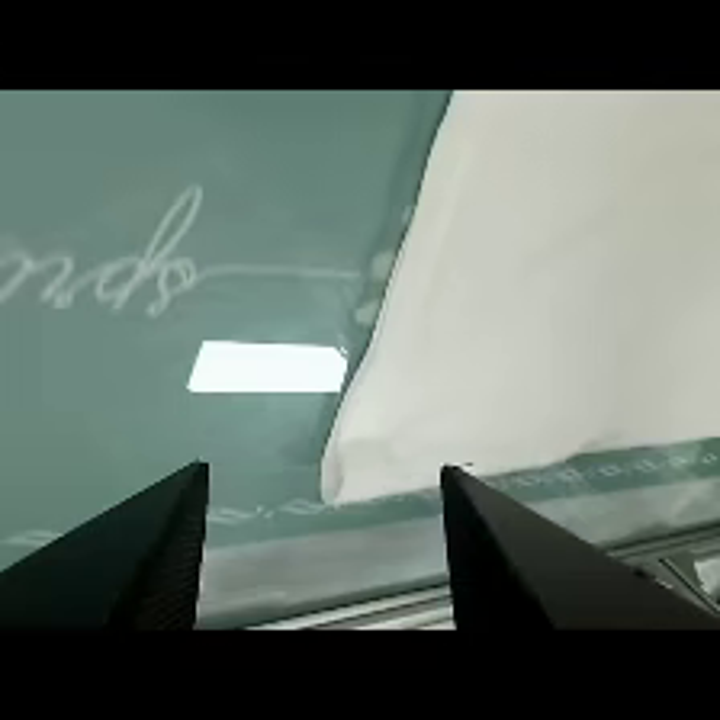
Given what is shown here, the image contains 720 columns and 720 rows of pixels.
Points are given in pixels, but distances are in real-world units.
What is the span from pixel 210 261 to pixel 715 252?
0.826ft

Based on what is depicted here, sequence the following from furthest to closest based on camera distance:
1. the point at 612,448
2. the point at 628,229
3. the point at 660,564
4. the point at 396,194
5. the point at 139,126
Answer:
the point at 660,564 > the point at 612,448 > the point at 628,229 > the point at 396,194 > the point at 139,126

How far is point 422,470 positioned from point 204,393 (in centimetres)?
12.4

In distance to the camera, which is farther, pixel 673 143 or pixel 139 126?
pixel 673 143

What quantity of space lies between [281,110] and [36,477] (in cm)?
14.3

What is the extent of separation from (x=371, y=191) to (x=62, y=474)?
14.1cm

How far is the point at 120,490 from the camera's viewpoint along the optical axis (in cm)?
27.7

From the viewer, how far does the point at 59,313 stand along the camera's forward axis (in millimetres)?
230

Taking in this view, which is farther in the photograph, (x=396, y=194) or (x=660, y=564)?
(x=660, y=564)

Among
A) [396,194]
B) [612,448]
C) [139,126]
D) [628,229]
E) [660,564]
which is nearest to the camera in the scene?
[139,126]

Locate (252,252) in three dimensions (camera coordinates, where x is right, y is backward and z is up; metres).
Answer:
(-0.027, -0.249, 0.039)

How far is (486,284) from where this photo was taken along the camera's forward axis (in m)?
0.305

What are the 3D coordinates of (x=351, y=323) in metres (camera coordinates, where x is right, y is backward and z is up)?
(0.006, -0.286, 0.018)

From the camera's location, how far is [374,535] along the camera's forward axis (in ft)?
1.201

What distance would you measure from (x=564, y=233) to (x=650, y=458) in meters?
0.201

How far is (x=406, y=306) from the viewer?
29.3 cm

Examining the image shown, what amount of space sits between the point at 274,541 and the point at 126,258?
15.4cm

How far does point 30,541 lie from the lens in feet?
0.889

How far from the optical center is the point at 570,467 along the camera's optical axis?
416 mm

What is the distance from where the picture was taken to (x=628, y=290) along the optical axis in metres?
0.351

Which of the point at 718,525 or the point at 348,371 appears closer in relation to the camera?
the point at 348,371

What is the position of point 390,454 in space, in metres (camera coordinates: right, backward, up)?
(0.024, -0.336, -0.036)

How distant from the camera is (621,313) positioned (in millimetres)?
358
